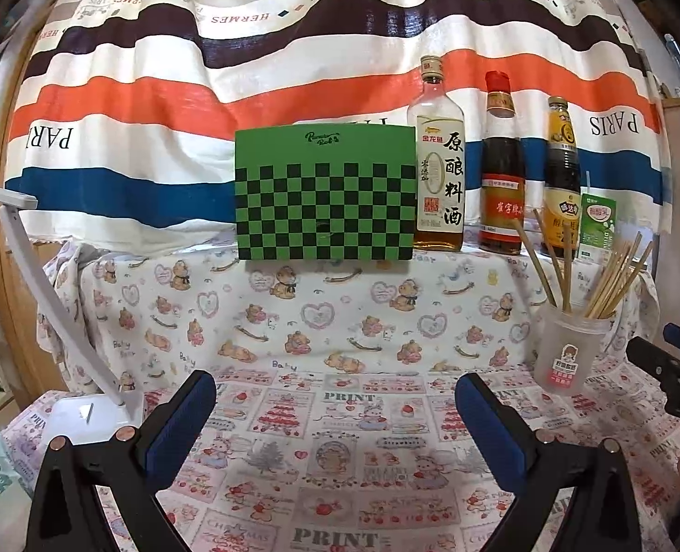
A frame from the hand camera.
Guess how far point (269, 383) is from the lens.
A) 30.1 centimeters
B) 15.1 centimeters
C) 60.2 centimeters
A) 30.1 centimeters
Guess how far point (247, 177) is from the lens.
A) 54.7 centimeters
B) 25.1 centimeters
B) 25.1 centimeters
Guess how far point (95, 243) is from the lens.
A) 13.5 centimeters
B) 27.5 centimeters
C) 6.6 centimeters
B) 27.5 centimeters
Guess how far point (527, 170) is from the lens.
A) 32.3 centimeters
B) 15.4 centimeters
A) 32.3 centimeters
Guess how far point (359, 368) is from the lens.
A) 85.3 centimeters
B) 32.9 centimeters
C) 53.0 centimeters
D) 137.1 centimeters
B) 32.9 centimeters
